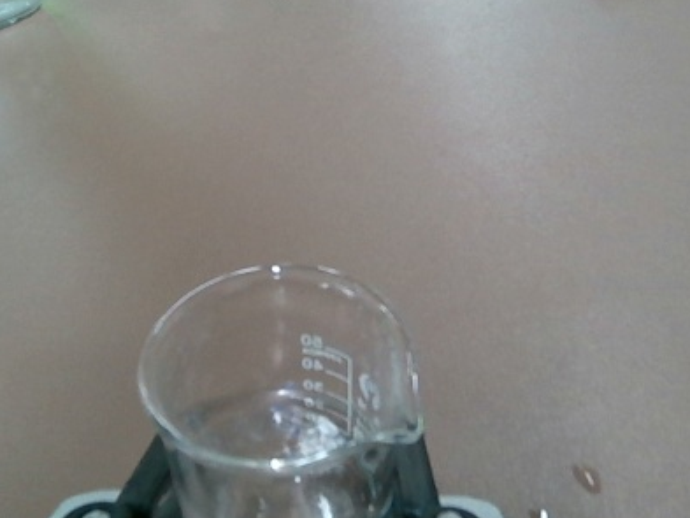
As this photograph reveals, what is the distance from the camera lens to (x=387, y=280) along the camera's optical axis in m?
0.22

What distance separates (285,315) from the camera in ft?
0.63

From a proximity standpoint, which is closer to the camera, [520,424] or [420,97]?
[520,424]

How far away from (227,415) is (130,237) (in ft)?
0.39

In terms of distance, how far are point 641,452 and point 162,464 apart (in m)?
0.11

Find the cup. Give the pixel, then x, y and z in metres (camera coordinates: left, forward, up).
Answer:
[285,427], at (0.015, 0.175, -0.042)

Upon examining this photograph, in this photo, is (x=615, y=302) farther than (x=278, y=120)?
No

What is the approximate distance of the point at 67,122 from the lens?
0.37 m

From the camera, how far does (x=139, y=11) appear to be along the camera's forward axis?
0.51 meters

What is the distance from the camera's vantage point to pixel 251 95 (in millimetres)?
348

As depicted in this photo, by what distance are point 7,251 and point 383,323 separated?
177mm

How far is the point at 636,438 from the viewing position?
16.0 centimetres

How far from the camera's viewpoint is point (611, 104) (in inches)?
10.63

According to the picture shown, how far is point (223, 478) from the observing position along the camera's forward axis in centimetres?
14.0

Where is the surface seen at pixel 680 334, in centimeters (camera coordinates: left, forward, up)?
(-8.8, 18.0, -2.0)

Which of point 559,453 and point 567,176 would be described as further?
point 567,176

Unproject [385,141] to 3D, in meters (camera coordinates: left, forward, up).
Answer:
(-0.017, 0.285, 0.050)

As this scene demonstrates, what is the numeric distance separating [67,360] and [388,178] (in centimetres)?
13.2
